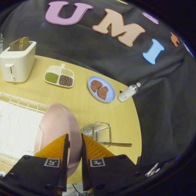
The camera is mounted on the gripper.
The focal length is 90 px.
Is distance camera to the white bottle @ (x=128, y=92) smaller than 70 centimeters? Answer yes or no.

yes

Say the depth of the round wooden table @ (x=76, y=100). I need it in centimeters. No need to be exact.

approx. 41 centimeters

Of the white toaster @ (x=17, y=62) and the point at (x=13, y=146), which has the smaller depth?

the point at (x=13, y=146)

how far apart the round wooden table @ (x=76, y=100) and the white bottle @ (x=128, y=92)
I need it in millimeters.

approx. 325 millimeters

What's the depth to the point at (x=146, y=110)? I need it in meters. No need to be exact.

approx. 0.95 meters

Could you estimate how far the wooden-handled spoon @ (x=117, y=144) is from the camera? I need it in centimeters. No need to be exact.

approx. 24 centimeters

